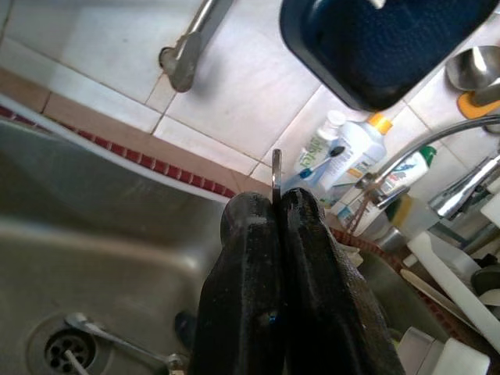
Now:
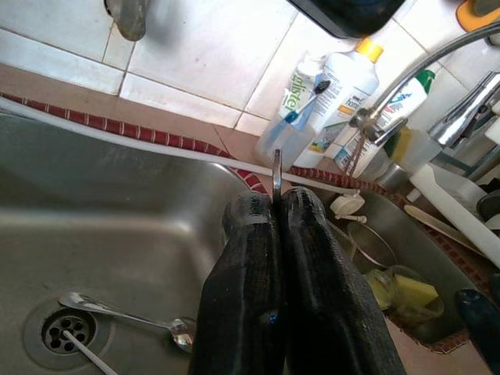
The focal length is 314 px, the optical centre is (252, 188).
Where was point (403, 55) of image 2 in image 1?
[409, 130]
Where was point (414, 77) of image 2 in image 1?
[417, 151]
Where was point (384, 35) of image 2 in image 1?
[394, 112]
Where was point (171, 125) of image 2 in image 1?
[195, 166]
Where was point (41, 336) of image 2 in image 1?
[44, 352]
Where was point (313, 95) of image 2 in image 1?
[328, 157]
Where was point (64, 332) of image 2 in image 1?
[66, 352]
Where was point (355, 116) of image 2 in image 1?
[361, 179]
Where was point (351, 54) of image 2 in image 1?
[363, 124]
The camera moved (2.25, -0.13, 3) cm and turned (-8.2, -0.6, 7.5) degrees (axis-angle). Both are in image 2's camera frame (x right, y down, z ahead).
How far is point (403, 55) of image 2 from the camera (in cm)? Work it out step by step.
In image 1: (409, 130)
Lens distortion: small
Without the rotation = (409, 130) rotated by (8.2, 0.6, -7.5) degrees = (408, 60)
Shift in x = 408 − 403 = 5 px, too small to triangulate
Estimated depth ≈ 57.2 cm
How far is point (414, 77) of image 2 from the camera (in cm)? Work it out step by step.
In image 1: (417, 151)
Lens distortion: small
Without the rotation = (417, 151) rotated by (8.2, 0.6, -7.5) degrees = (417, 82)
Shift in y = 82 − 77 = 5 px, too small to triangulate
Estimated depth ≈ 57.6 cm
